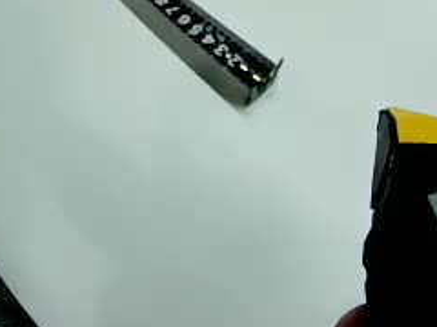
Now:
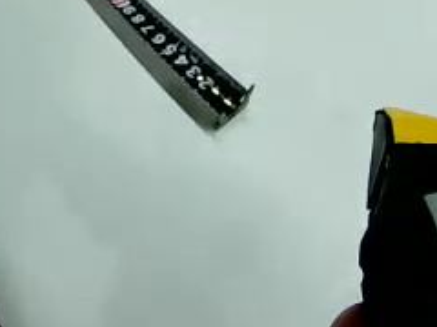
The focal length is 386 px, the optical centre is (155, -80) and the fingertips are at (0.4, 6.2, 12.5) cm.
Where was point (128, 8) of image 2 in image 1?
out of view
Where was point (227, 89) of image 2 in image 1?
[255, 65]
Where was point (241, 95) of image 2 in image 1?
[269, 70]
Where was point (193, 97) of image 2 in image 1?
[223, 74]
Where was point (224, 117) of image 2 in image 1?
[256, 91]
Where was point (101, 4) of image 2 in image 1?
out of view
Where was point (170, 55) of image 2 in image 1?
[196, 34]
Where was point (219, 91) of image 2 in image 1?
[247, 68]
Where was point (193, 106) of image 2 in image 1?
[223, 83]
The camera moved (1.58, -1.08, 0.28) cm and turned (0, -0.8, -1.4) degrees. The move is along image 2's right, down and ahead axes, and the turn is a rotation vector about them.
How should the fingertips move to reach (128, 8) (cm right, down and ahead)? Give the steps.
In image 1: out of view, so can't triangulate
Estimated depth ≈ 23.7 cm
Right of the camera = (x − centre x) × depth / focal length = (128 − 155) × 23.7 / 386 = -1.7 cm
Down from the camera = (y − centre y) × depth / focal length = (8 − (-80)) × 23.7 / 386 = 5.4 cm
Offset = (right, down, depth) − fingertips = (-1.7, 5.4, 23.7) − (0.4, 6.2, 12.5) = (-2.1, -0.8, 11.2) cm
Between the fingers? no
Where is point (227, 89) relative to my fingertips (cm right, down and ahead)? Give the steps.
In image 1: (255, 65)
Lens distortion: large, but it has little effect on this depth
With the camera's turn undone = (255, 65) rotated by (0, 0.8, 1.4) degrees = (257, 68)
Parallax in x = 257 − 227 = 30 px
Pixels from centre = 257 − 155 = 102 px
Depth = (focal length × move right − pixels from centre × move ahead) / parallax = (386 × 1.58 − 102 × 0.28) / 30 = (609.88 − 28.56) / 30 = 581.32 / 30 = 19.4 cm
Right of the camera ≈ 3.9 cm
Down from the camera ≈ 9.3 cm
Offset = (right, down, depth) − fingertips = (3.9, 9.3, 19.4) − (0.4, 6.2, 12.5) = (3.5, 3.1, 6.9) cm
Between the fingers? no
